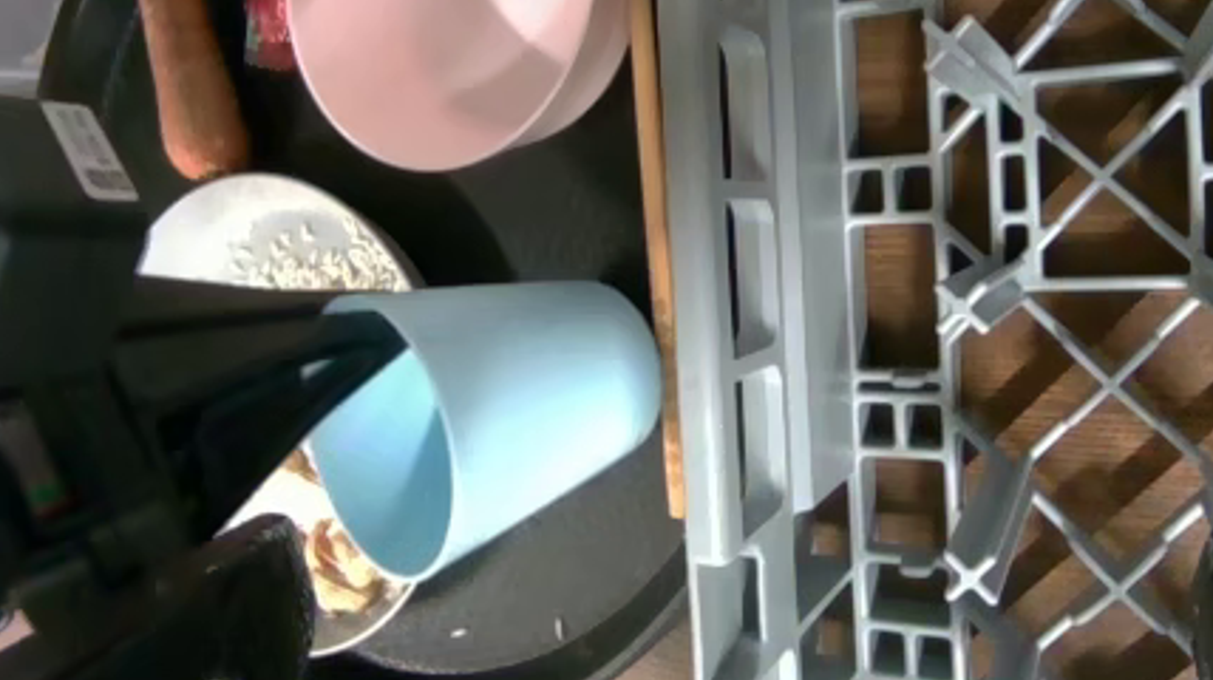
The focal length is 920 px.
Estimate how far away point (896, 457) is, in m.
0.263
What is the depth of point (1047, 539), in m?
0.256
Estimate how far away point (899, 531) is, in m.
0.275
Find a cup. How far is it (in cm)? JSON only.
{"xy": [491, 446], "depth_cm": 22.9}
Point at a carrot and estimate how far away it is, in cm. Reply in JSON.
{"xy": [171, 38], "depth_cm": 35.7}
